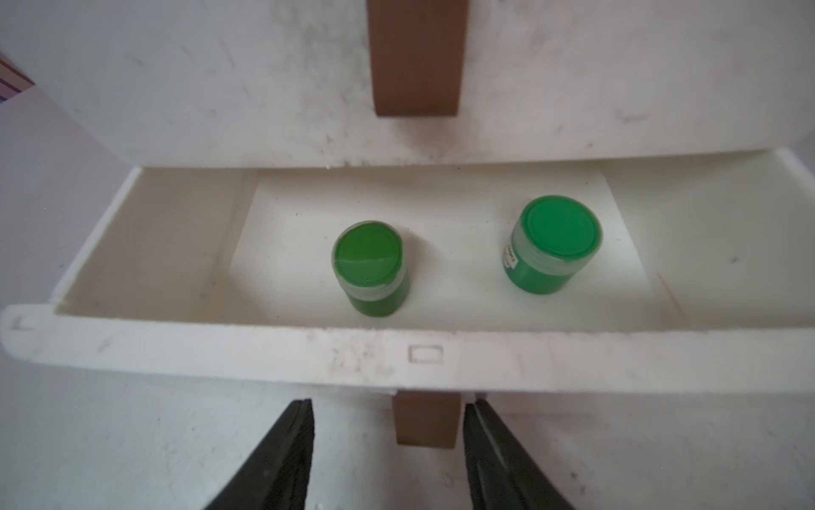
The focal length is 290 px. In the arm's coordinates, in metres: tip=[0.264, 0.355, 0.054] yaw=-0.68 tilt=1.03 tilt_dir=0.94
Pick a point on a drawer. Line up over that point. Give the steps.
Drawer: pixel (220, 348)
Spot straight below the gripper: (397, 417)
Error right in the image ≈ -0.050 m
Error up in the image ≈ 0.014 m
Image right, in the arm's axes = (cos(yaw), sin(yaw)) = (cos(-0.68), sin(-0.68)) = (0.778, -0.629)
Image up, in the arm's axes = (-sin(yaw), cos(yaw)) = (0.629, 0.778)
Move = error right × image right + error up × image up = -0.050 × (0.778, -0.629) + 0.014 × (0.629, 0.778) = (-0.030, 0.042) m
Goal = tip + move = (0.264, 0.355) + (-0.030, 0.042) = (0.234, 0.397) m
Length of the move = √((-0.030)² + 0.042²) = 0.052 m
Lined up before moving (within 0.02 m)? 0.052 ≥ 0.02, so no
